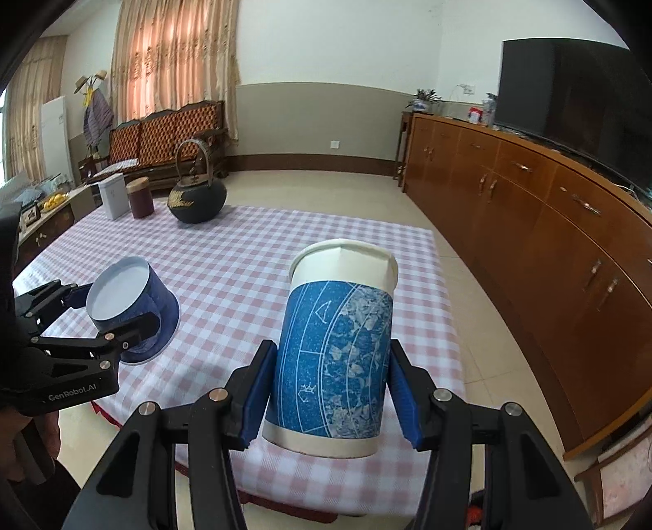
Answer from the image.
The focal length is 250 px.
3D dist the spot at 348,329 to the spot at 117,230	714 mm
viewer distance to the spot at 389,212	1741 mm
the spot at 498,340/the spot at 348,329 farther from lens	the spot at 498,340
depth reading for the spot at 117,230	502 mm
